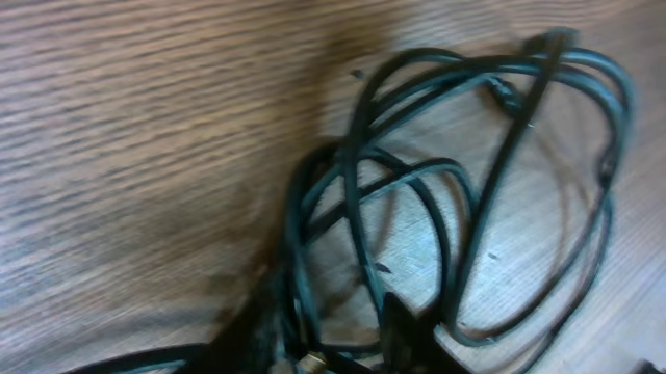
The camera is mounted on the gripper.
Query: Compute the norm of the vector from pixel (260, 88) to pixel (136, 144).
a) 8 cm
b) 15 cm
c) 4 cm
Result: c
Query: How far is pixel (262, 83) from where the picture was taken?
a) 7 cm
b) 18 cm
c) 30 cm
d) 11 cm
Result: d
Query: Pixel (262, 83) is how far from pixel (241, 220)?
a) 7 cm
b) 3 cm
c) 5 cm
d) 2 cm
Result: c
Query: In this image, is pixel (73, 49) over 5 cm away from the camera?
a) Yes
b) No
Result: a
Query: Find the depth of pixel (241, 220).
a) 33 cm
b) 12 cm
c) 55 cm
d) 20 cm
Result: b
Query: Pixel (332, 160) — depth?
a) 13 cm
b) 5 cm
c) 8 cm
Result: a
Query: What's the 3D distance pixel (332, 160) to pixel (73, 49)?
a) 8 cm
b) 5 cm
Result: a
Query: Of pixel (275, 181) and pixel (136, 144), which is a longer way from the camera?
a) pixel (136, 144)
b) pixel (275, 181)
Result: b
